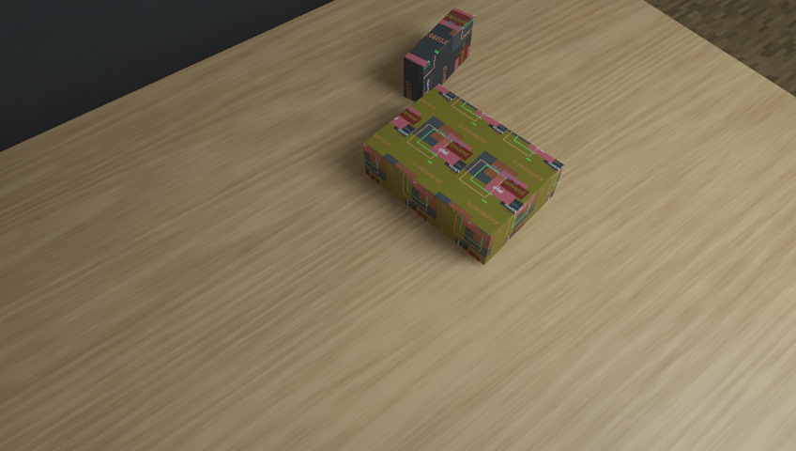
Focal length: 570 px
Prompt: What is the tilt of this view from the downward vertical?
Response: around 33°

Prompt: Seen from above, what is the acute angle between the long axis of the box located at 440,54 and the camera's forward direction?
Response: around 36°

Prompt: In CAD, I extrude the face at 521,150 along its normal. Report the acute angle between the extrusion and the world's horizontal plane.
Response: around 90°

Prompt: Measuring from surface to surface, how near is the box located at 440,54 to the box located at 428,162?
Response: around 2.1 centimetres

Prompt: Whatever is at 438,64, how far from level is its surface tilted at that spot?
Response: around 90°

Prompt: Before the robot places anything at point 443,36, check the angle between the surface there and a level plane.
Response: around 0°

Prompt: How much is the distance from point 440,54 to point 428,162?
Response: around 13.9 centimetres

